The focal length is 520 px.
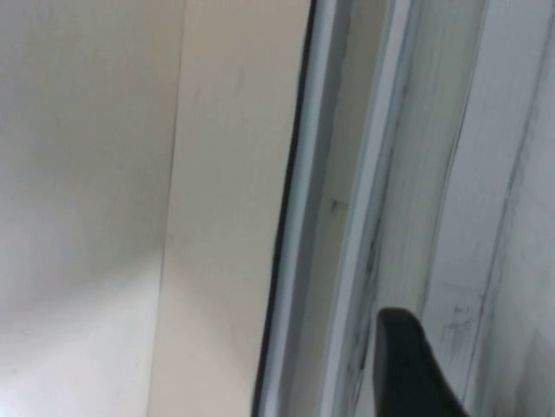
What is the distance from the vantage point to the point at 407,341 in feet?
0.309

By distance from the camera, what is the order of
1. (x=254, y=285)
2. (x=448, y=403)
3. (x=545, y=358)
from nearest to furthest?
(x=448, y=403), (x=545, y=358), (x=254, y=285)

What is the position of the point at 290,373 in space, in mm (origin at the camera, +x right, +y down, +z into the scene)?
(5, 47, 157)

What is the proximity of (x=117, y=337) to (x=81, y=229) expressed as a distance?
0.125 feet

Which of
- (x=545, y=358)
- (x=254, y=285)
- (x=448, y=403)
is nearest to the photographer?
(x=448, y=403)

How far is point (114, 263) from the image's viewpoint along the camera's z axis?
0.141 metres

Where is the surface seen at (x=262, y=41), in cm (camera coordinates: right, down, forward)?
(-0.3, -4.6, 13.9)

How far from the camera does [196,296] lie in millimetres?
160

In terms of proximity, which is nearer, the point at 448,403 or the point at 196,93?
the point at 448,403

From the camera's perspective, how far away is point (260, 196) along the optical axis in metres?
0.148

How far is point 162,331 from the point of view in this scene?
16.6 centimetres

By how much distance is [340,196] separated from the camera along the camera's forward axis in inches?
5.63

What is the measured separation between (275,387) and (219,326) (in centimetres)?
2.5

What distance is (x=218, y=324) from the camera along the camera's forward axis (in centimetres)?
15.9

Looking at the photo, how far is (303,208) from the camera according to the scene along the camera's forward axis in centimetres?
14.5

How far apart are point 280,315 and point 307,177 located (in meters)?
0.042

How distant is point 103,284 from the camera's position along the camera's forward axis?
139mm

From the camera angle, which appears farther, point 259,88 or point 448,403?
point 259,88

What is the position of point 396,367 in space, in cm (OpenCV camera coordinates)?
(2.0, 2.5, 8.5)

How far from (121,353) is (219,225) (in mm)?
46

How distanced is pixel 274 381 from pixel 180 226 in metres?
0.054

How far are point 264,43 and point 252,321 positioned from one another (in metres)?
0.079
